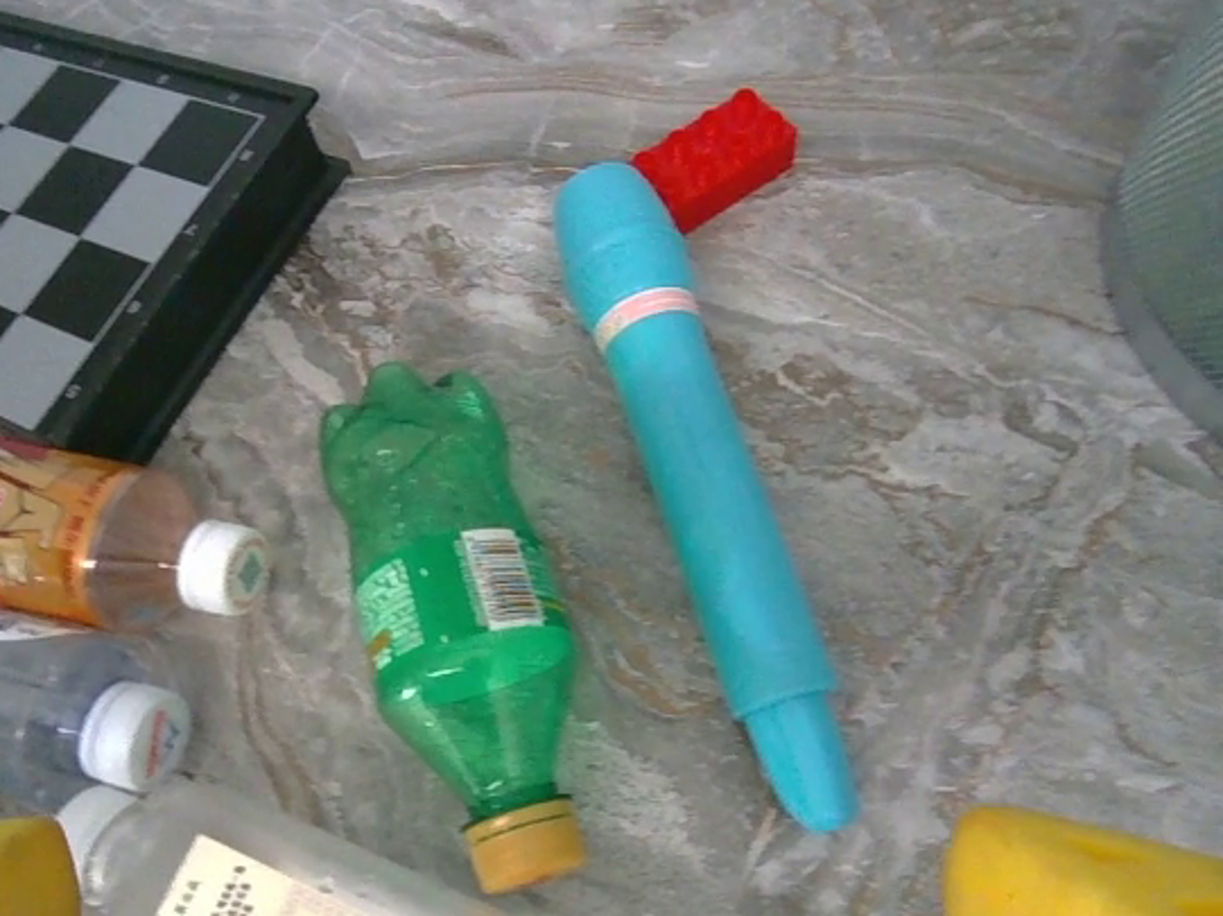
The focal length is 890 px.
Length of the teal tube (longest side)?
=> Along its longest axis, the teal tube measures 23.3 cm.
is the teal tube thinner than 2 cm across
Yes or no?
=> No.
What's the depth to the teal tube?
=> The distance from the camera to the teal tube is 27.3 cm.
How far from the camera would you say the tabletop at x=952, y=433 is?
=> The z-distance from the camera to the tabletop is 29.8 cm.
